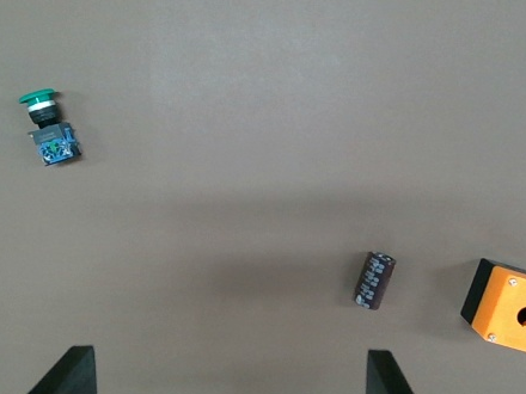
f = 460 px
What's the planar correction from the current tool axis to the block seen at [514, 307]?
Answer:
right: 28.2 centimeters and down: 10.2 centimeters
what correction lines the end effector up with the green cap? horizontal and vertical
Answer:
left: 22.5 centimeters and up: 12.4 centimeters
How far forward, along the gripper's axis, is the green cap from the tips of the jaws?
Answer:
34.3 centimeters
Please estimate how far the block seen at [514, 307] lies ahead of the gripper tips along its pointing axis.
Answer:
31.9 centimeters
